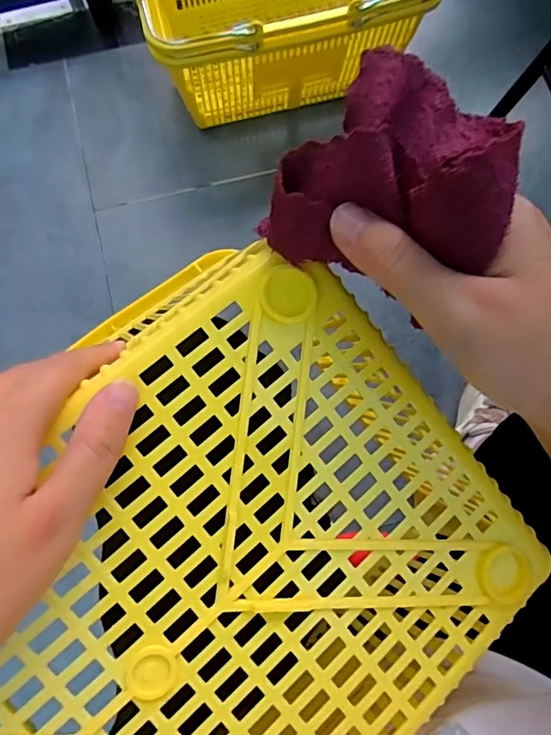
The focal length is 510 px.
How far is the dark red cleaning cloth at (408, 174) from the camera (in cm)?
18.3
